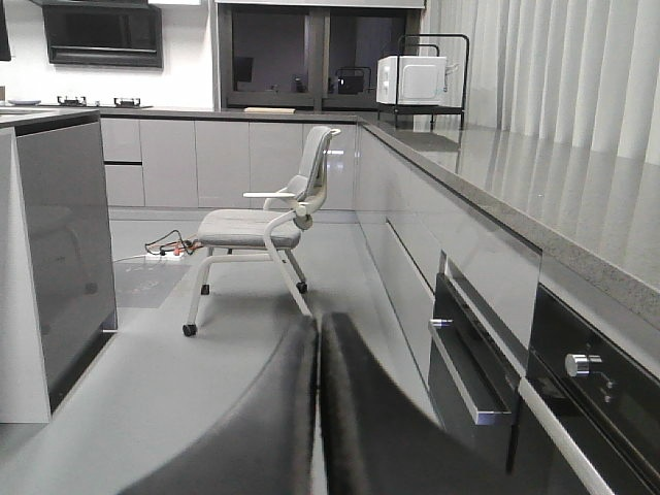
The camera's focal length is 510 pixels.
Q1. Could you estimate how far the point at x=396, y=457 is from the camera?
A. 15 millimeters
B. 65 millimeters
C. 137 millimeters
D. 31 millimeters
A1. B

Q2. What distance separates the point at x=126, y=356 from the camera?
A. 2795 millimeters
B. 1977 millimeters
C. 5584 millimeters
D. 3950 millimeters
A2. B

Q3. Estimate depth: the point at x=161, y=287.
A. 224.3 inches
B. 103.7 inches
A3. B

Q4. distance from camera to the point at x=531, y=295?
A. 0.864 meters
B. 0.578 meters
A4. A

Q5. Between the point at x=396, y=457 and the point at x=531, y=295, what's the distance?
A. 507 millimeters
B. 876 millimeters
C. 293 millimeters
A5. B

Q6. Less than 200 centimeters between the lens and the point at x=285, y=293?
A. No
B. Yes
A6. A

